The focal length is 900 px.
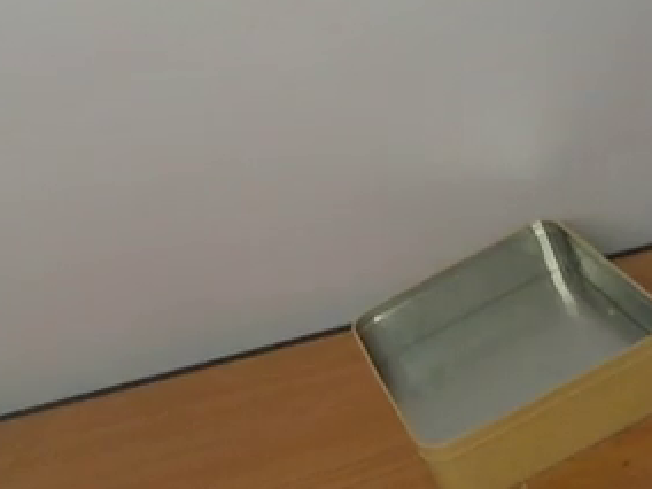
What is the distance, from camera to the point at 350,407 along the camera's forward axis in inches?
28.71

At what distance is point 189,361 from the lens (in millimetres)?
909

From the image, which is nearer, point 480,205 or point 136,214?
point 480,205

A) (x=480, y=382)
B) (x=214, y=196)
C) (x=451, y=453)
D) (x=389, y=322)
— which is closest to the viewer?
(x=451, y=453)

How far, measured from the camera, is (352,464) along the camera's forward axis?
673mm

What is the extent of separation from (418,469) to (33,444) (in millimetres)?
437

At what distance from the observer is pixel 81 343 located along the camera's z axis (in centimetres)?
91.5

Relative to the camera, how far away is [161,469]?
2.501 feet

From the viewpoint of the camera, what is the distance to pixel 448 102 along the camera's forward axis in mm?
718

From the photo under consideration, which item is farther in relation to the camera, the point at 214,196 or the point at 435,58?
the point at 214,196

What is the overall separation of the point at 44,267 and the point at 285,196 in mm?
263

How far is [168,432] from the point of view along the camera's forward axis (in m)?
0.802

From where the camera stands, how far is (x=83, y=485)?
2.590ft

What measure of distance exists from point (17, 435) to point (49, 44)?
16.46 inches

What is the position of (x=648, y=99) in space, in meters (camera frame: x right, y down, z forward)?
(0.240, -0.108, 0.697)

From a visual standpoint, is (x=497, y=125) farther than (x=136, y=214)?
No

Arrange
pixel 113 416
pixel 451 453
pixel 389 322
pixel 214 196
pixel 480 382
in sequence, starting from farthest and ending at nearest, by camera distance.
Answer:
pixel 113 416, pixel 214 196, pixel 389 322, pixel 480 382, pixel 451 453

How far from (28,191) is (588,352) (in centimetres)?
50.4

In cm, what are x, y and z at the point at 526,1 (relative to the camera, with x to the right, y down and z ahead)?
(14.4, -17.6, 66.6)

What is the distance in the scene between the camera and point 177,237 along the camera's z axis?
2.705 ft

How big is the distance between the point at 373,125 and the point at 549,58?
0.470ft

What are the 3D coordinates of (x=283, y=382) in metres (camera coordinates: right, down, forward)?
(-0.039, 0.121, 0.793)

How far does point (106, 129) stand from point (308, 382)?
11.03 inches
